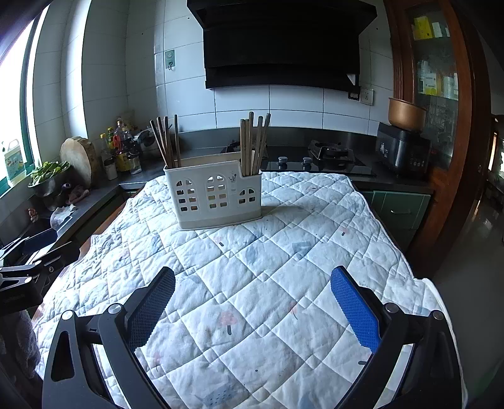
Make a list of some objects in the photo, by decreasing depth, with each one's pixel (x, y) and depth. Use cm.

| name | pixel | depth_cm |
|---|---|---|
| black gas stove | [319, 157] | 86.8 |
| black rice cooker | [405, 152] | 66.1 |
| white plastic utensil holder | [209, 191] | 38.1 |
| wooden chopstick | [169, 154] | 37.2 |
| white quilted mat | [253, 317] | 24.4 |

